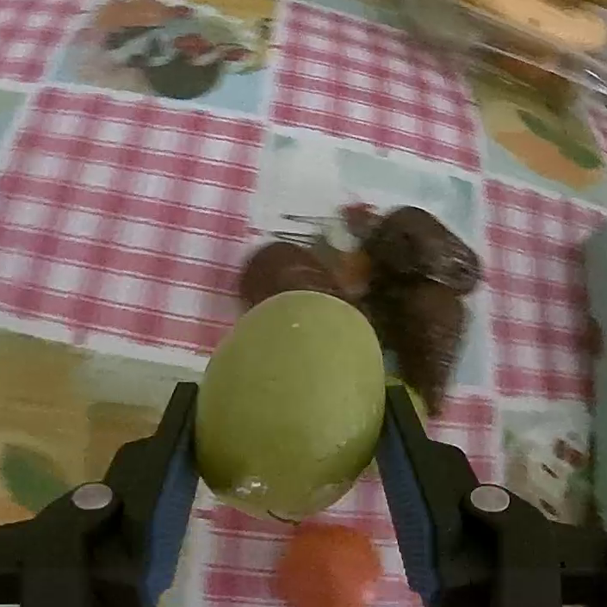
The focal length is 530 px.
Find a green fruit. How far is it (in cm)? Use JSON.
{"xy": [291, 396], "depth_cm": 9.0}
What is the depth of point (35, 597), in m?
0.052
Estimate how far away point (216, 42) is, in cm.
28.5
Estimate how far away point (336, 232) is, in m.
0.247
